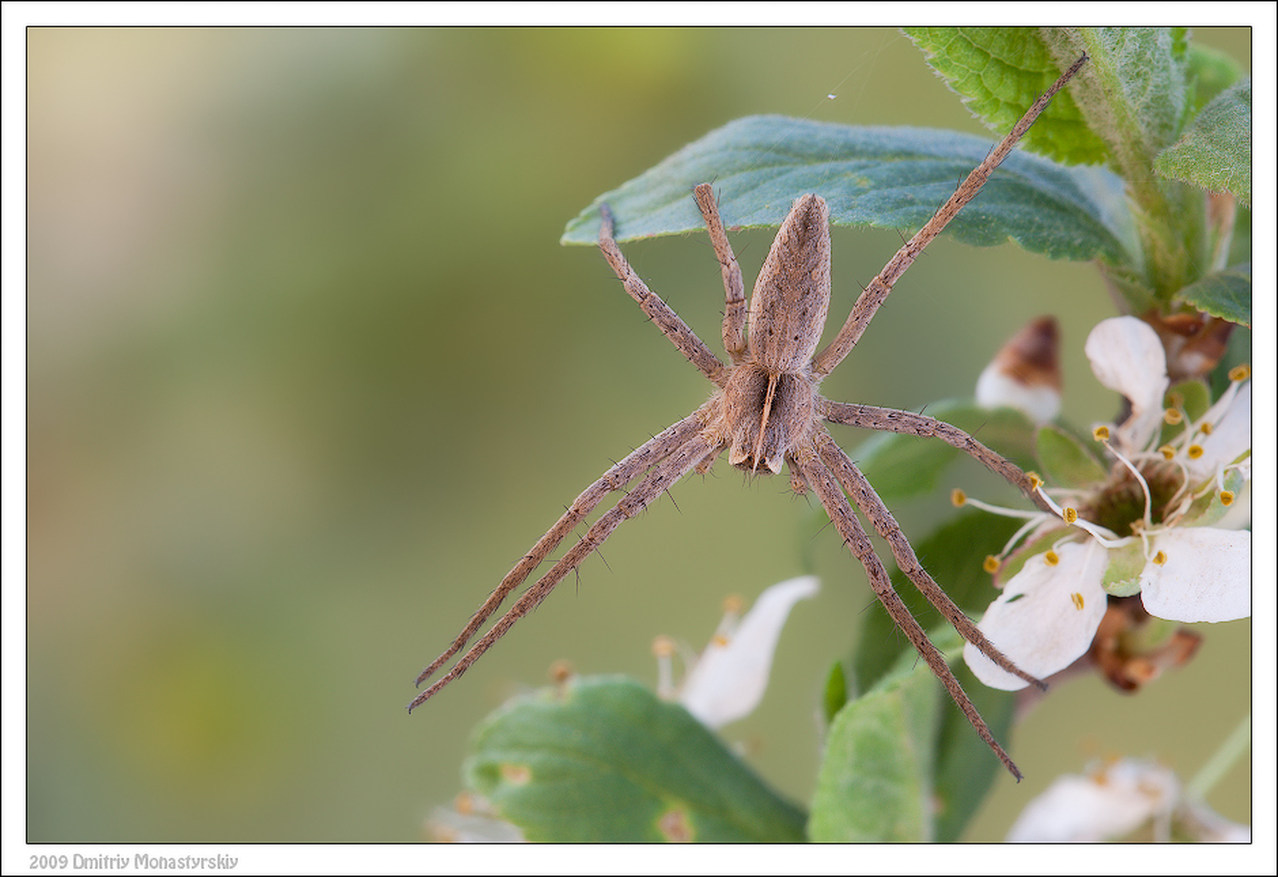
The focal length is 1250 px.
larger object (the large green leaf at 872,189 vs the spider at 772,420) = the spider
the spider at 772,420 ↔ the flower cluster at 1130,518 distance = 17 millimeters
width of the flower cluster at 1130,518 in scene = 17 millimeters
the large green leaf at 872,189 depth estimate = 53 millimeters
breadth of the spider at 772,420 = 31 millimeters
